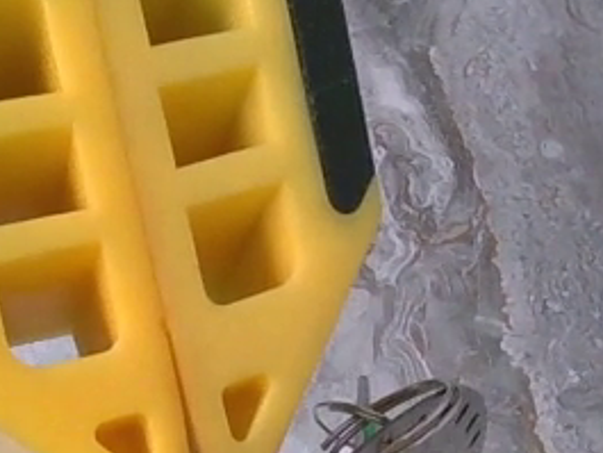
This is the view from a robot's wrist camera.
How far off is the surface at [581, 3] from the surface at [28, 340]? Measured point to point, the surface at [28, 340] and the surface at [581, 3] are 16.8in apart.
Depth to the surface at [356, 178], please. The z-distance from the camera to the surface at [356, 178] is 3.6in.
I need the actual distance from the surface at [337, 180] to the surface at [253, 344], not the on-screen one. Between the surface at [337, 180] and the surface at [253, 344], the distance is 0.7in.
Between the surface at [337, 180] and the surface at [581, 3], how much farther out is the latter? Along the optical axis, the surface at [581, 3] is offset behind the surface at [337, 180] by 14.8in.
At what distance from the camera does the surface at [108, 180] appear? The distance between the camera and the surface at [108, 180] comes out to 3.2in.
